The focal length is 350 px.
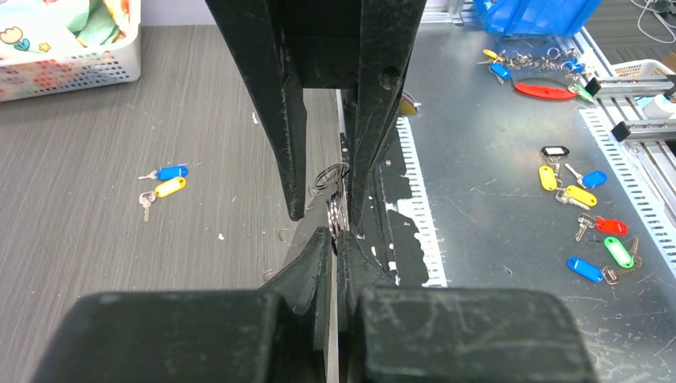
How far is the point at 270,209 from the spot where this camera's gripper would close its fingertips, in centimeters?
39.9

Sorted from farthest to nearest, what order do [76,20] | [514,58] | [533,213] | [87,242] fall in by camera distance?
[514,58] → [76,20] → [533,213] → [87,242]

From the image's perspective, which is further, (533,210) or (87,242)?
(533,210)

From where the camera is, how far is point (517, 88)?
0.676 metres

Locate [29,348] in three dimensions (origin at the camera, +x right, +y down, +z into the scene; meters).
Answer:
(-0.386, 0.193, 0.427)

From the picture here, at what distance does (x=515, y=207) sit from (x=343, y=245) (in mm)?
511

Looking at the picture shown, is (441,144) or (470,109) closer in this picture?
(441,144)

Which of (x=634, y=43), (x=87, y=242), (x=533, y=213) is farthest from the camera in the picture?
(x=634, y=43)

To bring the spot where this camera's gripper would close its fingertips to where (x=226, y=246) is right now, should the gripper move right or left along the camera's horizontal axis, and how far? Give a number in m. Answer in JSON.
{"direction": "left", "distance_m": 0.159}

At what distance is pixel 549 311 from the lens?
33 mm

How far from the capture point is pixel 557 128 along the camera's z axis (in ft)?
2.069

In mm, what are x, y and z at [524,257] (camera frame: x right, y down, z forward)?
(274, 93, 503)

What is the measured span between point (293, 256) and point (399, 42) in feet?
1.344

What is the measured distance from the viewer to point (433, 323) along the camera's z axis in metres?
0.033

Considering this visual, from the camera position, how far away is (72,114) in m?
0.618

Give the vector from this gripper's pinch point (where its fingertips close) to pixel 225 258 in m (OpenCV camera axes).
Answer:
(-0.159, 0.075, 0.344)

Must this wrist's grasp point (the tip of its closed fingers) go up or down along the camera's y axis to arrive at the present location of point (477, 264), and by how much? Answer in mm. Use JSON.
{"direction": "down", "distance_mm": 84}

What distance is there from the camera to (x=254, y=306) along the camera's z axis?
0.034 m

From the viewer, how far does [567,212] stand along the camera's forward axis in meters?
0.543

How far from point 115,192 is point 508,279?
60.8cm

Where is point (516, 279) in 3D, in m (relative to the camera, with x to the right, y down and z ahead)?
(0.253, 0.122, 0.486)

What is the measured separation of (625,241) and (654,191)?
0.426ft

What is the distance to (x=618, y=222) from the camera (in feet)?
1.753

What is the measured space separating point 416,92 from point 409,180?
0.206 m

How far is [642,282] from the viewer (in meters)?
0.489

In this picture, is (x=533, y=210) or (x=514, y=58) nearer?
(x=533, y=210)

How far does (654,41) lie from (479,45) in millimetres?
2257
